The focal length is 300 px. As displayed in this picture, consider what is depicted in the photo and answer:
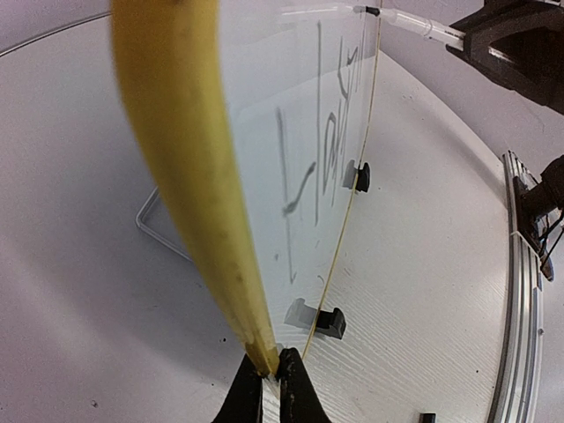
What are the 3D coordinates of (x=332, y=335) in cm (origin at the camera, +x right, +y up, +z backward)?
(4.1, -9.1, -19.6)

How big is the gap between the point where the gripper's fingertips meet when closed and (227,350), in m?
0.11

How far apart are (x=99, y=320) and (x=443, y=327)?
307 millimetres

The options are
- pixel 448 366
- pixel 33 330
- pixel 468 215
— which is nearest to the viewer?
pixel 33 330

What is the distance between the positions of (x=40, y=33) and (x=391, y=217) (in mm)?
534

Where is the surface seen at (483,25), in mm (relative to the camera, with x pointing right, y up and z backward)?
(111, 96, -113)

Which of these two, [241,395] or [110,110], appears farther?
[110,110]

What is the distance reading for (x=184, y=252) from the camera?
21.0 cm

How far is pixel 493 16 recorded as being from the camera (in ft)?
0.38

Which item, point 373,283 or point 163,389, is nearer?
point 163,389

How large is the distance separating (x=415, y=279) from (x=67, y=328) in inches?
11.98

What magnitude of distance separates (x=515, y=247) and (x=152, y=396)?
54.5 centimetres

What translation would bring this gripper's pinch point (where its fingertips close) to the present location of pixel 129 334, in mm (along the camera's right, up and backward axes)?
(-94, -31, -73)

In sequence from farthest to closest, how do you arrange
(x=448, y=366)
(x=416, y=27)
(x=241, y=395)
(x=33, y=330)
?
(x=448, y=366) → (x=33, y=330) → (x=416, y=27) → (x=241, y=395)

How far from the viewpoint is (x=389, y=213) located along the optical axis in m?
0.31

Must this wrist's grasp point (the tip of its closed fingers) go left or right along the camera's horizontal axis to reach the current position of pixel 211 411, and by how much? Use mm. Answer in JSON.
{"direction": "left", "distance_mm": 41}

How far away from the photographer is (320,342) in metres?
0.21

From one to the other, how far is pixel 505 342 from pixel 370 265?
24.3 cm

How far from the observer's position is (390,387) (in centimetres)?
20.7

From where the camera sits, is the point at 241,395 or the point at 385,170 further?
the point at 385,170

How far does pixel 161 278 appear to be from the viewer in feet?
0.64

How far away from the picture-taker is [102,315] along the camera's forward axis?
0.543 ft

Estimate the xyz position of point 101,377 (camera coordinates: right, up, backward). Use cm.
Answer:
(-10.8, -10.7, -14.4)

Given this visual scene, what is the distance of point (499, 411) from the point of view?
21.6 centimetres

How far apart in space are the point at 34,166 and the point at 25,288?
0.10 meters

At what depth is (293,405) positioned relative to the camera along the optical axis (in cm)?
6.1

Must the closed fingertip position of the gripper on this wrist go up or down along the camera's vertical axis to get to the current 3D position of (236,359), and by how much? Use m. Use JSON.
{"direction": "down", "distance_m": 0.051}
